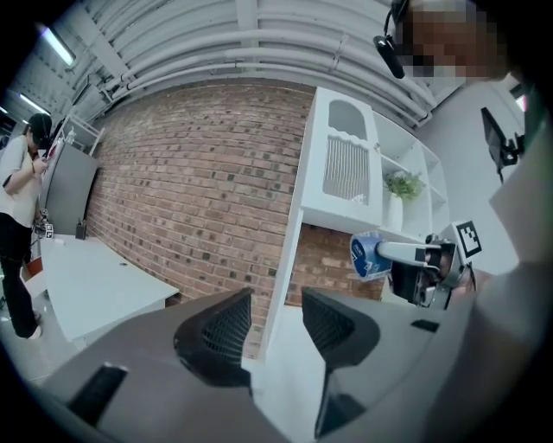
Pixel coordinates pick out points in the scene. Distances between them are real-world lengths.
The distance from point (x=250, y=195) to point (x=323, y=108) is 57 centimeters.
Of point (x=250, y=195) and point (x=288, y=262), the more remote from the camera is point (x=250, y=195).
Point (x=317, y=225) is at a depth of 63 centimeters.
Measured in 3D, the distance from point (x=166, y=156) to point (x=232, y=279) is 99 centimeters.
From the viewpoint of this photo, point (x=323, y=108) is 44 centimeters away.
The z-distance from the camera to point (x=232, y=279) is 67 centimeters.
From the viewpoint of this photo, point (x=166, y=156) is 73 centimeters away.
